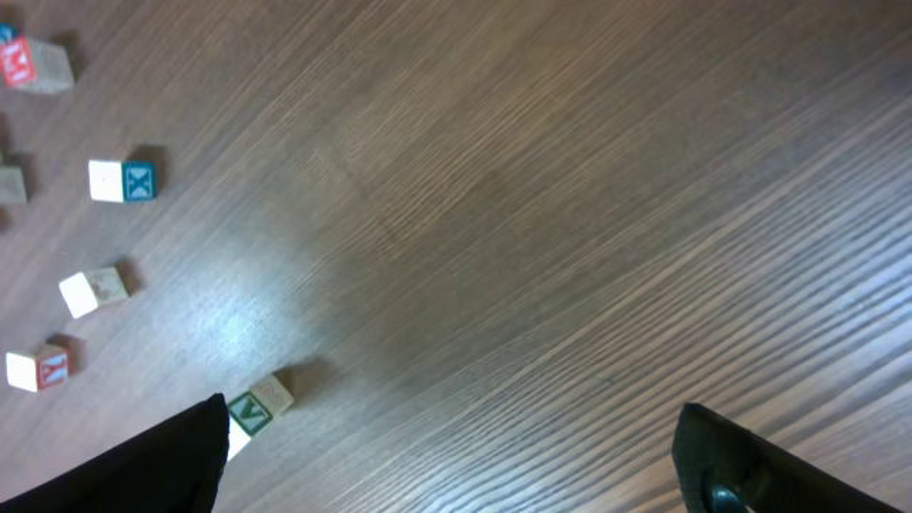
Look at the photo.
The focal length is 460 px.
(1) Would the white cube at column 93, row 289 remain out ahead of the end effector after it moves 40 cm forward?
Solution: No.
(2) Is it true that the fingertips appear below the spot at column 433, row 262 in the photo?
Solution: Yes.
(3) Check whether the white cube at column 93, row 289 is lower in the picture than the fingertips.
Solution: No.
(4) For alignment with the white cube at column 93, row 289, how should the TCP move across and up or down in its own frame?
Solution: Move 29 cm left and 11 cm down.
